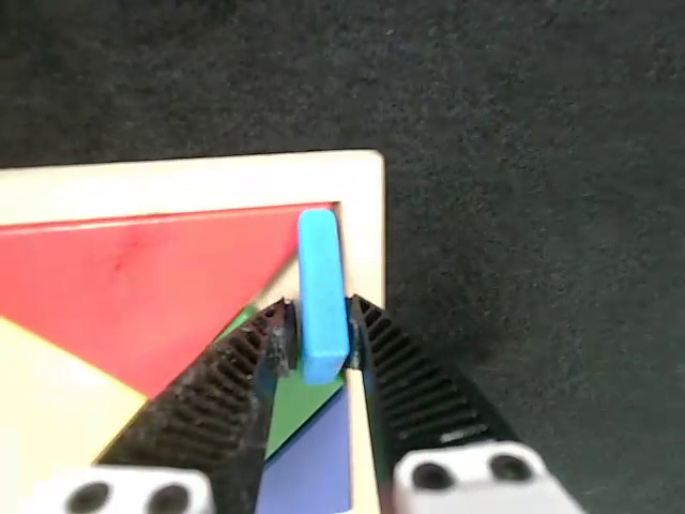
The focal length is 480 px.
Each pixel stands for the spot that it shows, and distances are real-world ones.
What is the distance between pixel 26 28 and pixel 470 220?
11.8 cm

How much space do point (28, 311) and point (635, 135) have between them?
0.566 ft

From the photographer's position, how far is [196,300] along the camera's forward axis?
0.123 meters

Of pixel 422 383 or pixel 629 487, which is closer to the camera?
pixel 422 383

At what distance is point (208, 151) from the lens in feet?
0.388

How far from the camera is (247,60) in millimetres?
114

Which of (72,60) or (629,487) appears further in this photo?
(629,487)

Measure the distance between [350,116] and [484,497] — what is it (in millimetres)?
89

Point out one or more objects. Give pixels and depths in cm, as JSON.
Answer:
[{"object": "red triangle", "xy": [150, 277], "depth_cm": 11.8}, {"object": "square wooden tray", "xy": [214, 178], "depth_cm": 11.5}]

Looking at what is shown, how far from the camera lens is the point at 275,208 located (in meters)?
0.121

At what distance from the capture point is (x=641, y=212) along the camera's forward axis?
15.7 cm

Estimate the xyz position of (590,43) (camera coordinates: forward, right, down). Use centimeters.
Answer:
(13.4, 7.0, -5.7)

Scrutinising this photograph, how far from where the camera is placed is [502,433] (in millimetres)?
85

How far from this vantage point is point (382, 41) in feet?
0.394

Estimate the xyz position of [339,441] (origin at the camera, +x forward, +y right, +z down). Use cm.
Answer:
(14.6, 0.1, 5.8)

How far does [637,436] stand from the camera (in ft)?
0.631

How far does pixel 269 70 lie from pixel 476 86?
0.055 metres

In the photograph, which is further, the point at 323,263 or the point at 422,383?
the point at 323,263
